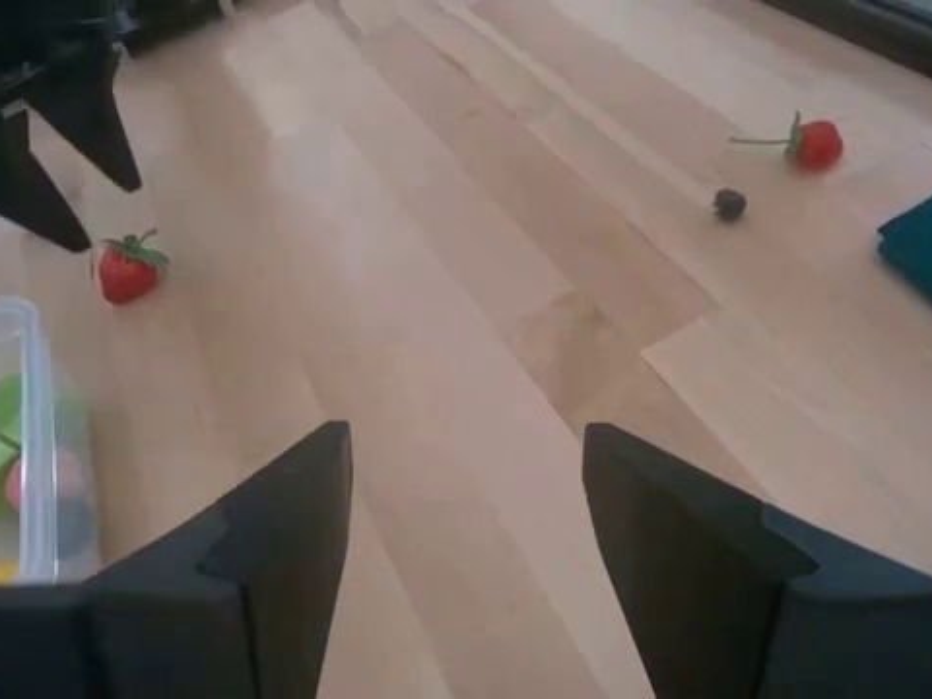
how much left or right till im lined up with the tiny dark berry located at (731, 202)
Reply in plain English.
Roughly 0.146 meters right for the tiny dark berry located at (731, 202).
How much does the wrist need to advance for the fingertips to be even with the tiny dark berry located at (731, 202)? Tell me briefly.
About 0.227 meters.
